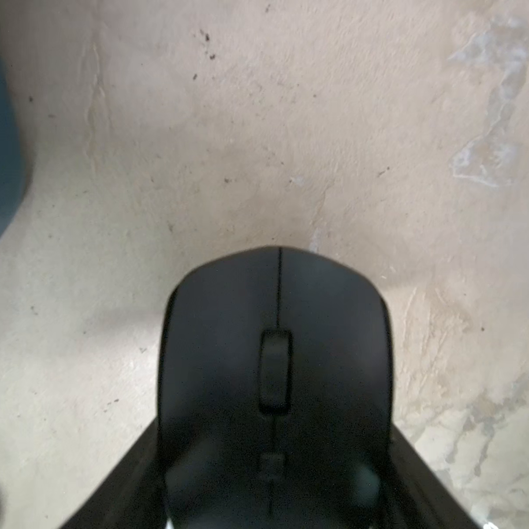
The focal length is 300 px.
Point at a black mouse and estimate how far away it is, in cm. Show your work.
Position in the image: (306, 458)
Opposite edges: (158, 387), (392, 387)
Apparent size = 392 − 158 = 234 px
Real size ≈ 5.5 cm
Depth = focal length × real size ÷ apparent size = 300 × 5.5 ÷ 234 = 7.1 cm
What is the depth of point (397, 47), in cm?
9.9
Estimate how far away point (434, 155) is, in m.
0.111
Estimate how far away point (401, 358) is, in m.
0.136
